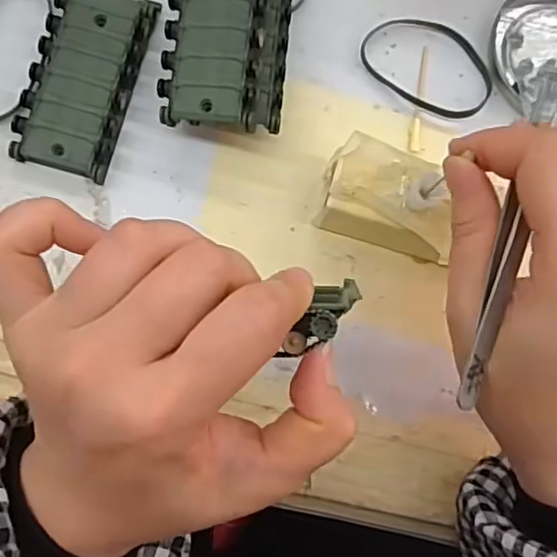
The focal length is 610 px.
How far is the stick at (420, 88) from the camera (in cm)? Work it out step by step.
Edge pixels: (423, 46), (415, 153)
True span ≈ 5.5 cm
Span in the image = √((423 - 415)² + (153 - 46)²) = 107 px
Distance from the camera = focal length × true span / span in the image = 610 × 5.5 / 107 = 31.4 cm
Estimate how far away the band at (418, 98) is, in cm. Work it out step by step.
Edge pixels: (371, 29), (485, 105)
True span ≈ 7.1 cm
Span in the image = √((485 - 371)² + (105 - 29)²) = 137 px
Distance from the camera = focal length × true span / span in the image = 610 × 7.1 / 137 = 31.6 cm
